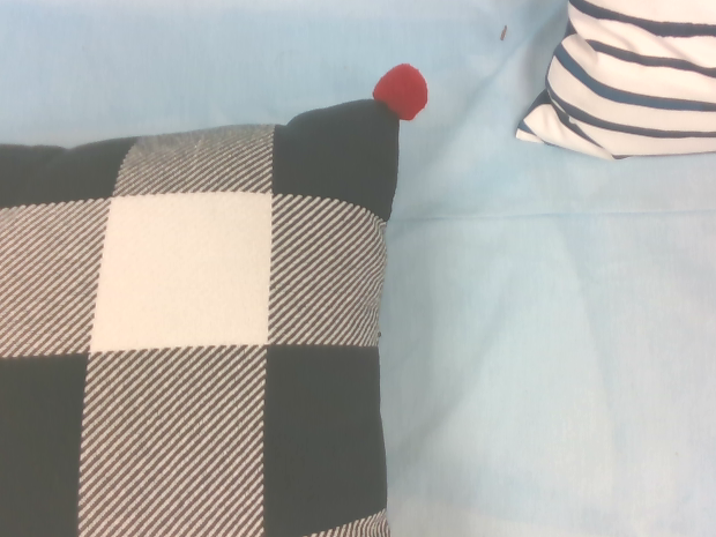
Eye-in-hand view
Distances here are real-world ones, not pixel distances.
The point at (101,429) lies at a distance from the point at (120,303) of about 39 mm.
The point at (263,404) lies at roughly 219 mm from the camera.
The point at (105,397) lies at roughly 218 mm from the camera.
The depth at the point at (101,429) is 217 mm.
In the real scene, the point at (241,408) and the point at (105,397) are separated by 42 mm, point to point.
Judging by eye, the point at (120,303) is 226 mm from the camera.
